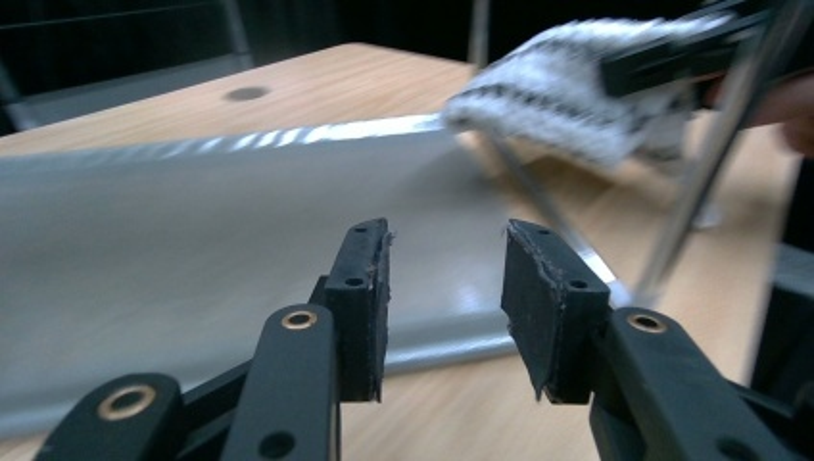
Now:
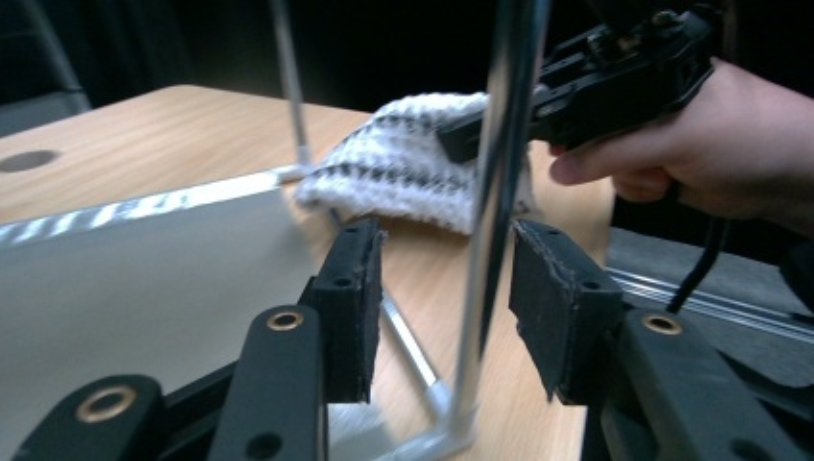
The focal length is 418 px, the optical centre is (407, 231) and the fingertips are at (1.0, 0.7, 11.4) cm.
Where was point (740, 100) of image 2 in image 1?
out of view
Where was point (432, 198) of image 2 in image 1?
[581, 131]
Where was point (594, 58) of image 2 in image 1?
out of view
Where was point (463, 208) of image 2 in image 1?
[612, 144]
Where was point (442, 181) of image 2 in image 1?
[593, 114]
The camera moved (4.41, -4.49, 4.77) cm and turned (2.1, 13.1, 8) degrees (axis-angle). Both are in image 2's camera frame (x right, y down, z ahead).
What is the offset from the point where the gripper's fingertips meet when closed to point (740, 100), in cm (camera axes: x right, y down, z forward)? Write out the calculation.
Same point in image 1: out of view, so can't triangulate
Estimated depth ≈ 19.9 cm
Right of the camera ≈ 16.0 cm
Down from the camera ≈ -6.3 cm
Offset = (right, down, depth) - fingertips = (16.0, -6.3, 19.9) - (1.0, 0.7, 11.4) = (15.0, -7.0, 8.5) cm
Between the fingers? no
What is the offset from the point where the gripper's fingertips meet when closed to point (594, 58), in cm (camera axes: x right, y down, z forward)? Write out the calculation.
Same point in image 1: out of view, so can't triangulate
Estimated depth ≈ 21.8 cm
Right of the camera = (x - centre x) × depth / focal length = (594 - 407) × 21.8 / 418 = 9.8 cm
Down from the camera = (y - centre y) × depth / focal length = (58 - 231) × 21.8 / 418 = -9.0 cm
Offset = (right, down, depth) - fingertips = (9.8, -9.0, 21.8) - (1.0, 0.7, 11.4) = (8.8, -9.7, 10.4) cm
Between the fingers? no
